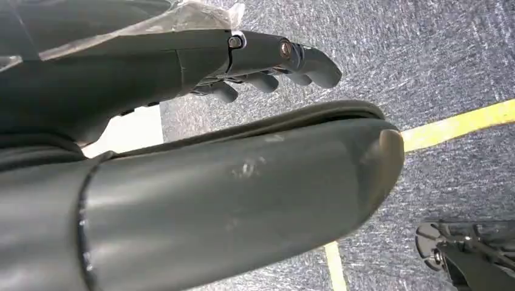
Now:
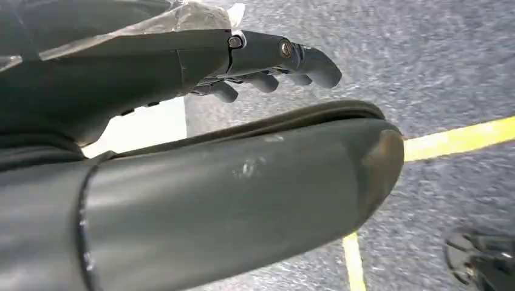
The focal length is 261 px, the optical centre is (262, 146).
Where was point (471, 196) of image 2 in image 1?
[436, 187]
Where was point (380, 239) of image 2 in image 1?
[358, 236]
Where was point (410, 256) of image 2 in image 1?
[385, 250]
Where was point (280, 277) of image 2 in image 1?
[263, 283]
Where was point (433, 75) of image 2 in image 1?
[397, 78]
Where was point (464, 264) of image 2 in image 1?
[433, 250]
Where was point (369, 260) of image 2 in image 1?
[348, 257]
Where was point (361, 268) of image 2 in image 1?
[341, 266]
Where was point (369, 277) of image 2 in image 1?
[349, 274]
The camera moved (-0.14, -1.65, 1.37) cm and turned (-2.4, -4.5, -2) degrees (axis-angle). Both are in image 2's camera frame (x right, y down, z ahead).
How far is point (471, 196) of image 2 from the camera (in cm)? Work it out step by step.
In image 1: (436, 187)
Lens distortion: small
Without the rotation = (436, 187) rotated by (2.4, 4.5, 2) degrees = (465, 185)
Parallax in y = 185 − 196 = -11 px
Pixels from centre = 185 − 146 = 39 px
Depth = (focal length × move down − pixels from centre × move ahead) / parallax = (261 × (-1.65) − 39 × 1.37) / (-11) = (-430.65 − 53.43) / (-11) = -484.08 / (-11) = 44.0 cm
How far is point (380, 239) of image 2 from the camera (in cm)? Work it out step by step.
In image 1: (358, 236)
Lens distortion: small
Without the rotation = (358, 236) rotated by (2.4, 4.5, 2) degrees = (377, 230)
Parallax in y = 230 − 239 = -9 px, too small to triangulate
Depth by eye ≈ 56.3 cm
